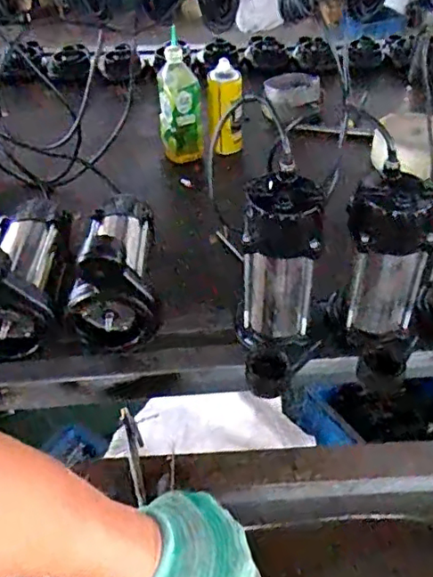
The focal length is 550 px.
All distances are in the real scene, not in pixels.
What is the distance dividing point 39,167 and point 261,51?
2.308ft

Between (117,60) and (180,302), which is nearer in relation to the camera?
(180,302)

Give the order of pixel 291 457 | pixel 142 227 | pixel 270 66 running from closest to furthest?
1. pixel 291 457
2. pixel 142 227
3. pixel 270 66

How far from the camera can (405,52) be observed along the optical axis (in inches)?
52.84

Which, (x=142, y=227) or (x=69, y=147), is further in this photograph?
(x=69, y=147)

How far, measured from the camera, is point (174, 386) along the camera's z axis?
74.5cm

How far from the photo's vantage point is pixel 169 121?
39.67 inches

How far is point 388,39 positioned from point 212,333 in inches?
40.25

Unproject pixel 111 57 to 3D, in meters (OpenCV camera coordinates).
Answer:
(-0.257, -0.565, 1.294)

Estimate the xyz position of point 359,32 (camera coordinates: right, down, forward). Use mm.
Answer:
(366, -655, 1311)

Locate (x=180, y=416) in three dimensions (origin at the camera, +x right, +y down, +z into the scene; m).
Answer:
(-0.079, 0.284, 1.307)

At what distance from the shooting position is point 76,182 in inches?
39.24

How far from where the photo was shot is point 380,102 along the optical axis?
4.500 feet

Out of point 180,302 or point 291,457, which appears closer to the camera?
point 291,457

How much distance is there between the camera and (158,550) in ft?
1.60

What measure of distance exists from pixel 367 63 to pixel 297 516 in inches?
46.38

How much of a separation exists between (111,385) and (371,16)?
43.24 inches

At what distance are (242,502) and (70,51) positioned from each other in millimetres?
1105

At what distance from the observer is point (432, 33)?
46.37 inches

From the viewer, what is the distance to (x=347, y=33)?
1311mm

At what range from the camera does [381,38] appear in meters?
1.33

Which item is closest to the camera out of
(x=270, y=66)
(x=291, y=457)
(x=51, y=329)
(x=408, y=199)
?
(x=408, y=199)

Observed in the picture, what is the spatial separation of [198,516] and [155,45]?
3.658 ft
